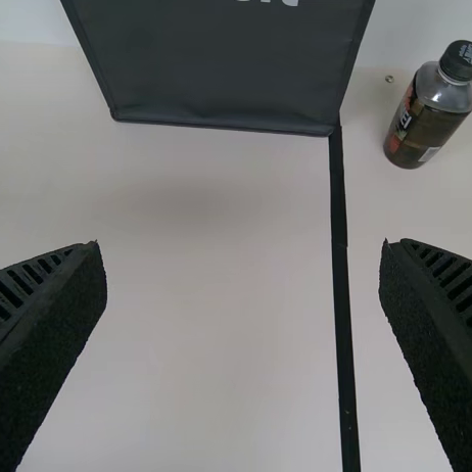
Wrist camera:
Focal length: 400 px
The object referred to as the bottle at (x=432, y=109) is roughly 17cm long.
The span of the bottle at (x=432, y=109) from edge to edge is 7cm.
